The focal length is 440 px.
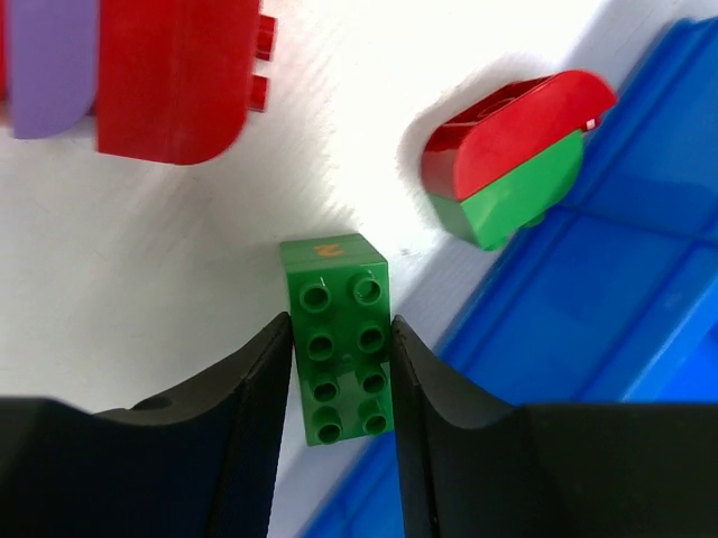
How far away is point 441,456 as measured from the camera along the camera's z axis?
0.054 m

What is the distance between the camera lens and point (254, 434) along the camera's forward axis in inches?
3.63

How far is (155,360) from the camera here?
0.169 metres

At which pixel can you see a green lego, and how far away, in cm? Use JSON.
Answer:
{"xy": [340, 350], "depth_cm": 13.9}

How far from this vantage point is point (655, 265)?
4.67 inches

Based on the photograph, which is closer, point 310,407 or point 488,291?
point 310,407

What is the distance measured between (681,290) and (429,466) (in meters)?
0.088

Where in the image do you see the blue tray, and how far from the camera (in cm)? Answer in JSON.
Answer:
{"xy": [634, 303], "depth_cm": 11.8}

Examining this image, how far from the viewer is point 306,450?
0.644 feet

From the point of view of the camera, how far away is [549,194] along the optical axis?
0.148 m

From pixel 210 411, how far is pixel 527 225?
0.408 feet

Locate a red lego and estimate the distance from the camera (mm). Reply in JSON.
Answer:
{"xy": [174, 79], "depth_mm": 115}

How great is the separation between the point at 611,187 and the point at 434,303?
0.078 metres

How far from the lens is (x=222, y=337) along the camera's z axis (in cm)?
17.2

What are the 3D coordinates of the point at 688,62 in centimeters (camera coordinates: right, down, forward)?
(11.3, -7.3, 15.0)

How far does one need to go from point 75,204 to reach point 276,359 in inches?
3.64

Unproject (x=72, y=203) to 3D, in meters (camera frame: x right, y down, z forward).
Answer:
(-0.097, -0.024, 0.146)

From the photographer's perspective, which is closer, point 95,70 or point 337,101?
point 95,70

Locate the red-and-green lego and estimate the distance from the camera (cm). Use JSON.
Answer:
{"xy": [511, 157], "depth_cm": 14.1}

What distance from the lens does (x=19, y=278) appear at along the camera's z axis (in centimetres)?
15.0

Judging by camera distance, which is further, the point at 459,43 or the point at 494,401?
the point at 459,43
